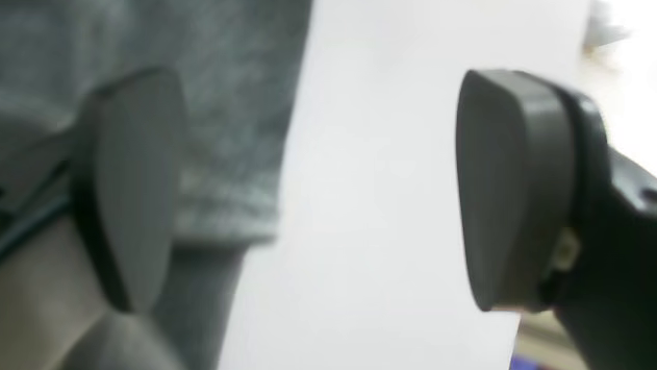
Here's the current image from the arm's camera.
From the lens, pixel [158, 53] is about 0.17 meters away.
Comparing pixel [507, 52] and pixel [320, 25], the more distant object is pixel [507, 52].
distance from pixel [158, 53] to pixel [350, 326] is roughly 0.12 meters
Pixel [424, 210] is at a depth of 0.24 meters.
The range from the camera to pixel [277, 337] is 0.21 meters.
